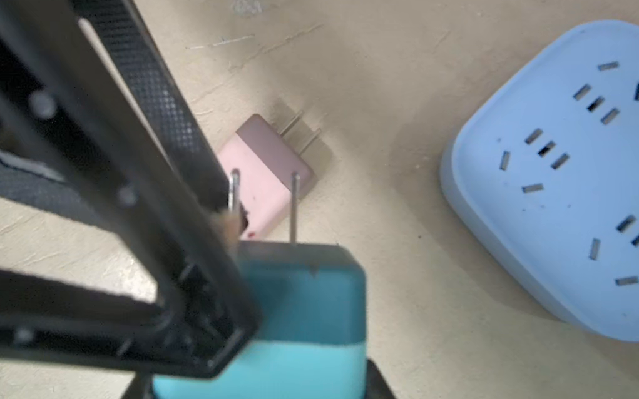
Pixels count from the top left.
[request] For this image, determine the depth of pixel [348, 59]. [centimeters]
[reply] Close to 22.1 cm.
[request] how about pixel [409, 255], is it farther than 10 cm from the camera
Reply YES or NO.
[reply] YES
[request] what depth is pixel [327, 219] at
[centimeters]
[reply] Estimated at 21.3 cm.
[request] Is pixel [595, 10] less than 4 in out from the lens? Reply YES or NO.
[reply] NO
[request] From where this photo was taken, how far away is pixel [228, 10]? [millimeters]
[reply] Depth: 228 mm.
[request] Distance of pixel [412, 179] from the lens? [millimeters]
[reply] Its depth is about 213 mm.
